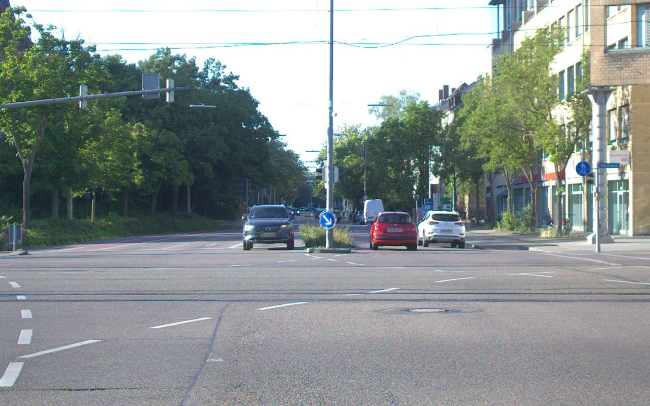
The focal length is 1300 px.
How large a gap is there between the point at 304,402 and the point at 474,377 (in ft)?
5.99

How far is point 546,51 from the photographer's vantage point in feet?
223

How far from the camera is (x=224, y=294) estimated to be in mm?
20246

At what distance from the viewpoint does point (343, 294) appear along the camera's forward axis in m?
20.3

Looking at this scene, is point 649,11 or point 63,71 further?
point 63,71

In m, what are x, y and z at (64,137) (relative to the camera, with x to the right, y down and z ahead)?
(-15.38, -3.82, 76.68)

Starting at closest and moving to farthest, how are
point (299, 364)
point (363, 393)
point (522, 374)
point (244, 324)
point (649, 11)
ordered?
1. point (363, 393)
2. point (522, 374)
3. point (299, 364)
4. point (244, 324)
5. point (649, 11)

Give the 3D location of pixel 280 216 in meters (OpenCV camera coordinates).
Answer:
(-1.70, 0.51, 49.17)

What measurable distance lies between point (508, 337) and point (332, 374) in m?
3.27

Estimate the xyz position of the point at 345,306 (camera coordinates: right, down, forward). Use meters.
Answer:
(0.28, 1.42, 17.87)

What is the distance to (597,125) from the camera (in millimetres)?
67760

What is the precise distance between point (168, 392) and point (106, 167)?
68408 millimetres

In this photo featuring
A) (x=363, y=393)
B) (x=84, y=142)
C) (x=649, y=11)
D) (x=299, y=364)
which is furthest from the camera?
(x=84, y=142)

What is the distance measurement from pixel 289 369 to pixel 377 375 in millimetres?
845

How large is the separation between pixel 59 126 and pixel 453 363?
69546mm

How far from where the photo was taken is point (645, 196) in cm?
6611

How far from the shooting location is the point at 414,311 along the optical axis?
1696cm

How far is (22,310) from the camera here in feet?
56.8

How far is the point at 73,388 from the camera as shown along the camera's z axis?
10038 mm

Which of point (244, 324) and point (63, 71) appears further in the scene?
point (63, 71)

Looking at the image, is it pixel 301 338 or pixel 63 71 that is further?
pixel 63 71

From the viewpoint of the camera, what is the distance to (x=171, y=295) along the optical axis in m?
20.0

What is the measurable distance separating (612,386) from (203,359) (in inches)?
149
